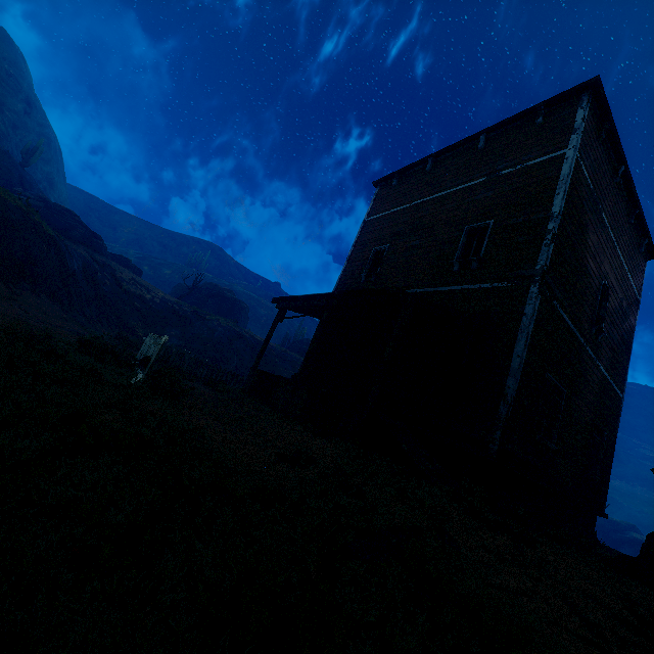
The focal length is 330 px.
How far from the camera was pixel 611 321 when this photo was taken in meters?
10.7

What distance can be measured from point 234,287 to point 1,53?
48.9 metres

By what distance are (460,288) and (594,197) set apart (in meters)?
4.80

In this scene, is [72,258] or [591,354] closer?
[591,354]

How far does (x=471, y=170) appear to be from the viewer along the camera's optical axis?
11.0 metres

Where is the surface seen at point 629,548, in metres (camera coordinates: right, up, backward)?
(37.70, -27.53, -40.69)

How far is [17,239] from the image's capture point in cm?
1508

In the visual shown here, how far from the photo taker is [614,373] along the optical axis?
11.1 meters

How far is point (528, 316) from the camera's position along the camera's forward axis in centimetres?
727

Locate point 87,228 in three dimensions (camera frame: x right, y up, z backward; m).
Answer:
(-22.35, 9.20, -30.50)

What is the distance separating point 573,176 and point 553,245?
229cm

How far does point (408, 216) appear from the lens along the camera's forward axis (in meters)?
12.5

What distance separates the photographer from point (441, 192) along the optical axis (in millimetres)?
11617

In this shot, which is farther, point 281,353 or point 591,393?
point 281,353

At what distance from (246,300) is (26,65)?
5571 cm

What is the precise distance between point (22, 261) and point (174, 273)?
173ft

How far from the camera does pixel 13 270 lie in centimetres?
1397

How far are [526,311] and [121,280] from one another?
30099 millimetres

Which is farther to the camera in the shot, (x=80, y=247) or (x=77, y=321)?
(x=80, y=247)

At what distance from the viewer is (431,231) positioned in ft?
36.3

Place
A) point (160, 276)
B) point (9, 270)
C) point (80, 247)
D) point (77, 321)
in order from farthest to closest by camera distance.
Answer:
point (160, 276) > point (80, 247) > point (77, 321) > point (9, 270)

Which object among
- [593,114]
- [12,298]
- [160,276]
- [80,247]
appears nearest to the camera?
[593,114]

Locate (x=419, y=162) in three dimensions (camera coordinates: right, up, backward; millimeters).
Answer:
(3769, 6685, -13328)
